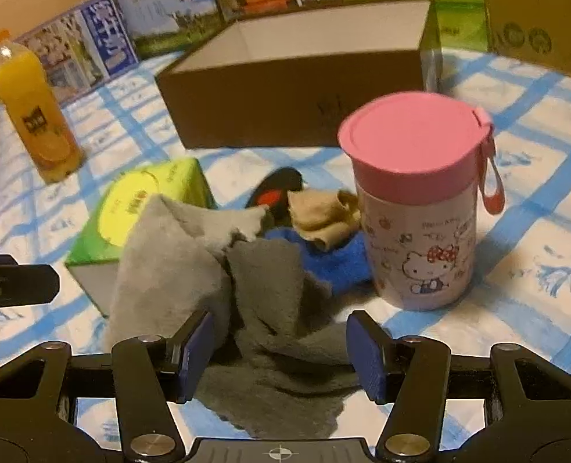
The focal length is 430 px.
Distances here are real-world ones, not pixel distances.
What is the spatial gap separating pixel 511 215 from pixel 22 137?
696 millimetres

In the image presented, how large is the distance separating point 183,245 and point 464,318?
0.211m

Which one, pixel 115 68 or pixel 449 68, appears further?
pixel 115 68

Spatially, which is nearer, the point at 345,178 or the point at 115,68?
the point at 345,178

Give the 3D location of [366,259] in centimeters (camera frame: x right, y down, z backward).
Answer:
(6.2, 2.1, -33.0)

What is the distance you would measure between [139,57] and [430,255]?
41.47 inches

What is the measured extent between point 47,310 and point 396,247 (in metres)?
0.366

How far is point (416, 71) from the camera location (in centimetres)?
40.2

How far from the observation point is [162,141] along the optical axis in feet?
2.114

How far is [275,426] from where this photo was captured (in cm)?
26.9

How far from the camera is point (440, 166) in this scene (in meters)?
0.227

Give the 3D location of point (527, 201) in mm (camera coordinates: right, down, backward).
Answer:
(226, -26, -360)

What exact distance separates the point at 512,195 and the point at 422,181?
7.68 inches

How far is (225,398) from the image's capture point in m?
0.287

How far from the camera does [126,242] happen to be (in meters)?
0.303

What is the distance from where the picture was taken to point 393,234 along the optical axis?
27.4cm

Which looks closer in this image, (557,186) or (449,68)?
(557,186)

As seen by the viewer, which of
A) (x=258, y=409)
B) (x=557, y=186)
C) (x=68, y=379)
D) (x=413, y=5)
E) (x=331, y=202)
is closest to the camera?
(x=68, y=379)

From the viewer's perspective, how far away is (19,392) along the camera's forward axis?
72 mm

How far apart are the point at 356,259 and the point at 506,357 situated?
0.807ft

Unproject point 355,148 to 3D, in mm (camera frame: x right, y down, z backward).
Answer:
(43, -50, -258)

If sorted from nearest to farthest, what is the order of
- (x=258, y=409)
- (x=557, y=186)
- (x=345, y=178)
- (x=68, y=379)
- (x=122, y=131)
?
(x=68, y=379) < (x=258, y=409) < (x=557, y=186) < (x=345, y=178) < (x=122, y=131)

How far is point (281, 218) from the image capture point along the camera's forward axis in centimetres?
39.1
